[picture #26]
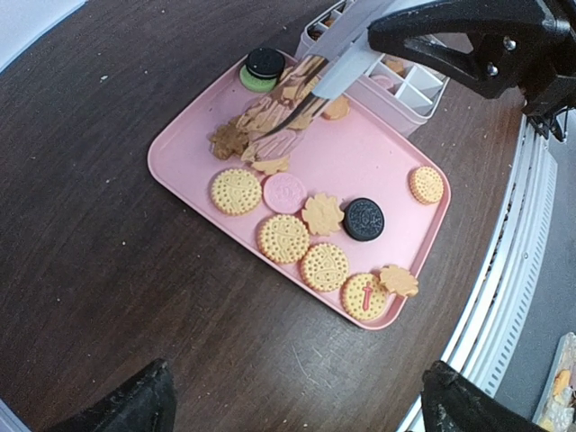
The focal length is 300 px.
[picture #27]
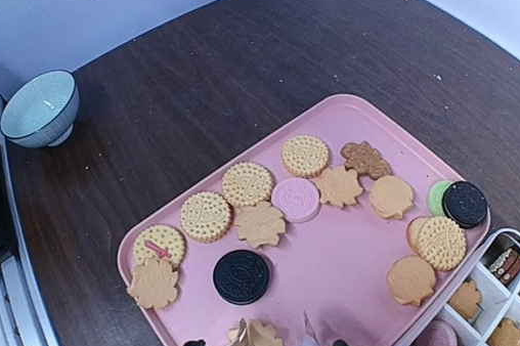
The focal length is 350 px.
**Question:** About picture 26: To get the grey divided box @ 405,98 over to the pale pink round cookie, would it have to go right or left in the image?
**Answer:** left

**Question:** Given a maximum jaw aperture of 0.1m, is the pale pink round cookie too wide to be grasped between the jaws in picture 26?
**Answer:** no

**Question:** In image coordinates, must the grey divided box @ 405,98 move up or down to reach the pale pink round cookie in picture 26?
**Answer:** down

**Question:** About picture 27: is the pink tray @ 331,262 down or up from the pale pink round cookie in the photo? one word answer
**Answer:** down

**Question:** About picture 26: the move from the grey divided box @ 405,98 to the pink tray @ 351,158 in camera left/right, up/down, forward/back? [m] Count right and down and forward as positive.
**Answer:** -0.072, 0.079, 0.000

